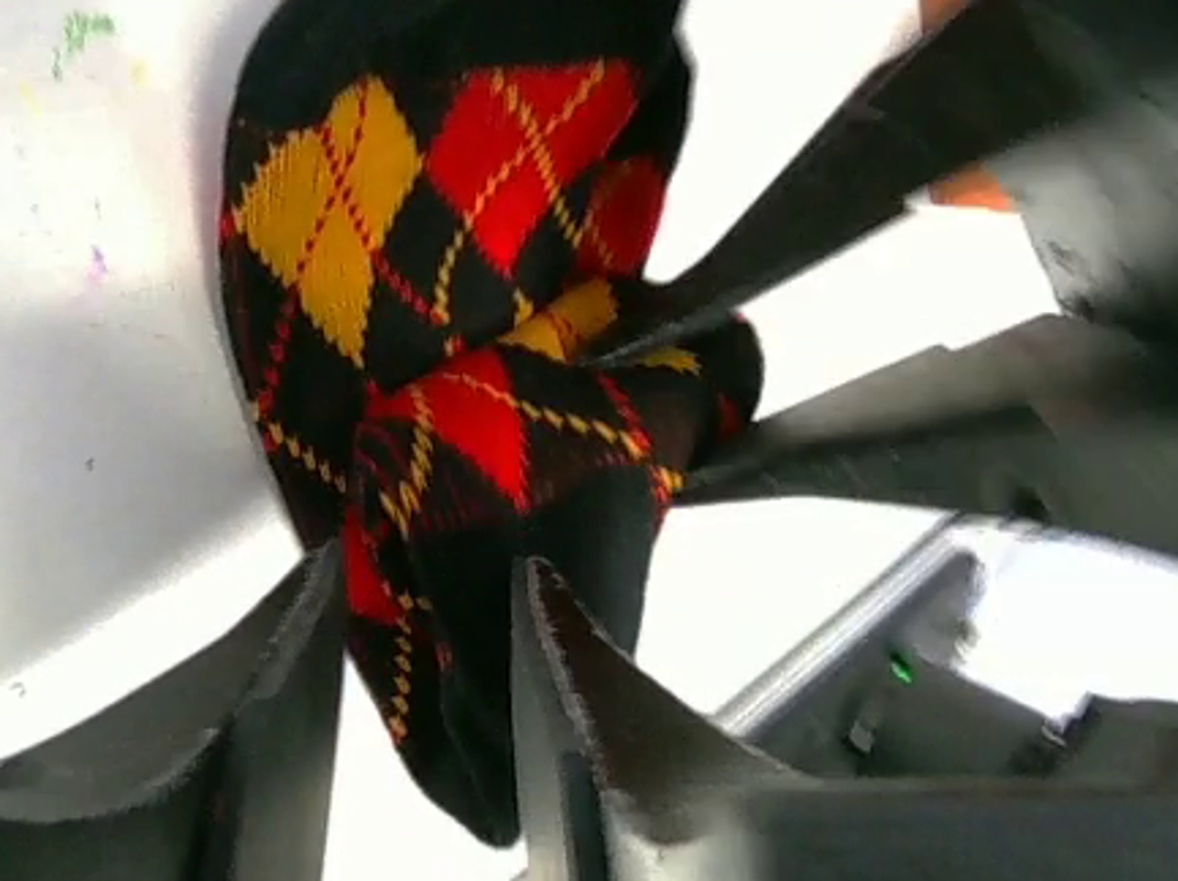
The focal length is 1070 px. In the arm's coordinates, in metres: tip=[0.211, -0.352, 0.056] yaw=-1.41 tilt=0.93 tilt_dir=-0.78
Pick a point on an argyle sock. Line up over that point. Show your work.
Argyle sock: at (461, 118)
Going straight down, the gripper lands at: (374, 549)
Error right in the picture ≈ 0.036 m
Error up in the picture ≈ 0.058 m
Picture right, in the arm's axes = (cos(yaw), sin(yaw)) = (cos(-1.41), sin(-1.41)) = (0.160, -0.987)
Picture up, in the arm's axes = (-sin(yaw), cos(yaw)) = (0.987, 0.160)
Move = error right * picture right + error up * picture up = 0.036 * (0.160, -0.987) + 0.058 * (0.987, 0.160) = (0.063, -0.026) m
New position = tip + move = (0.211, -0.352) + (0.063, -0.026) = (0.274, -0.378) m
Distance to move = sqrt(0.063^2 + (-0.026)^2) = 0.068 m
Already lined up (within 0.02 m)? 0.068 >= 0.02, so no
